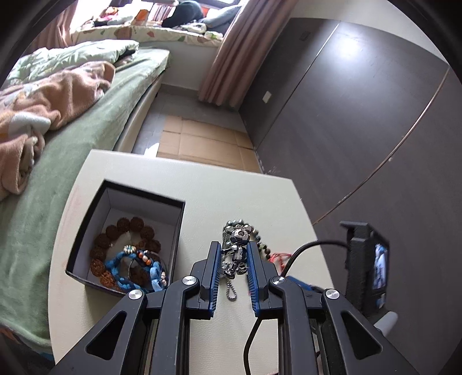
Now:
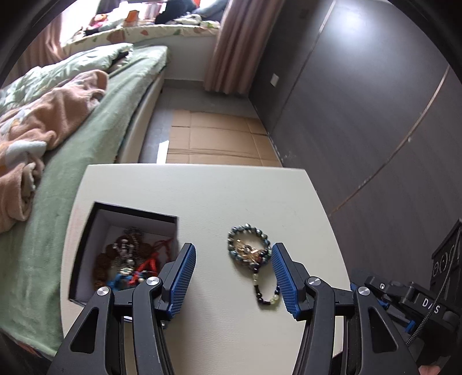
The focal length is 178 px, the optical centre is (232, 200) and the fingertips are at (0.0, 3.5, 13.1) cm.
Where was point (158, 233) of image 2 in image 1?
[157, 219]
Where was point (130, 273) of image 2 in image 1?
[133, 251]
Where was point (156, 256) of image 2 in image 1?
[159, 238]
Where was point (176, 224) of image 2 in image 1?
[182, 210]
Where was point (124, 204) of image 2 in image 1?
[133, 185]
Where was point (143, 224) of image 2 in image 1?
[144, 209]
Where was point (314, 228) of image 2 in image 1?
[301, 232]
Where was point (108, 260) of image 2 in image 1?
[108, 240]
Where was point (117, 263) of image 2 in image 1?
[118, 243]
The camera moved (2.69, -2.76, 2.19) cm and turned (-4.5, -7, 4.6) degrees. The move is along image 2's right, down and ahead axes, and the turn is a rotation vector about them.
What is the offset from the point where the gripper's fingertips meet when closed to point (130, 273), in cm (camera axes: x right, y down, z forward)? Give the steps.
In image 1: (133, 251)
Lens distortion: too large to triangulate
Depth ≈ 14.9 cm
Right of the camera ≈ -10.4 cm
Down from the camera ≈ 7.4 cm
From the fingertips = (right, down, depth) - fingertips = (-10.4, 7.4, 14.9) - (0.0, 3.5, 13.1) = (-10.4, 3.9, 1.8) cm
Between the fingers? no
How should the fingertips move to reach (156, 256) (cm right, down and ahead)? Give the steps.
In image 1: (159, 238)
Lens distortion: too large to triangulate
Depth ≈ 17.7 cm
Right of the camera ≈ -8.4 cm
Down from the camera ≈ 6.2 cm
From the fingertips = (right, down, depth) - fingertips = (-8.4, 6.2, 17.7) - (0.0, 3.5, 13.1) = (-8.4, 2.7, 4.6) cm
Between the fingers? no
